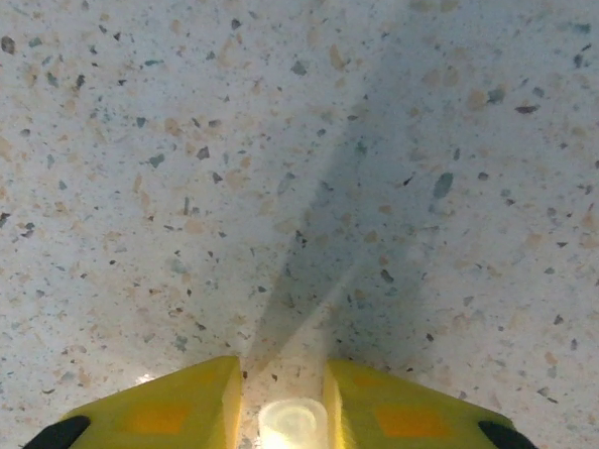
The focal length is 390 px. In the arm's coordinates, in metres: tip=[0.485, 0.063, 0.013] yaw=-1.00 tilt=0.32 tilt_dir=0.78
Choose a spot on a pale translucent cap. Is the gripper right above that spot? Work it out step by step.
Pale translucent cap: at (292, 437)
Where the gripper would land: (281, 377)
Error right in the picture ≈ 0.003 m
Error up in the picture ≈ -0.010 m
Picture right, in the arm's axes = (cos(yaw), sin(yaw)) = (cos(-1.00), sin(-1.00)) = (0.540, -0.841)
Picture up, in the arm's axes = (-sin(yaw), cos(yaw)) = (0.841, 0.540)
Move = error right × picture right + error up × picture up = 0.003 × (0.540, -0.841) + (-0.010) × (0.841, 0.540) = (-0.007, -0.008) m
Goal = tip + move = (0.485, 0.063) + (-0.007, -0.008) = (0.478, 0.055) m
Distance to move = √((-0.007)² + (-0.008)²) = 0.011 m
Lined up (within 0.02 m)? 0.011 < 0.02, so yes
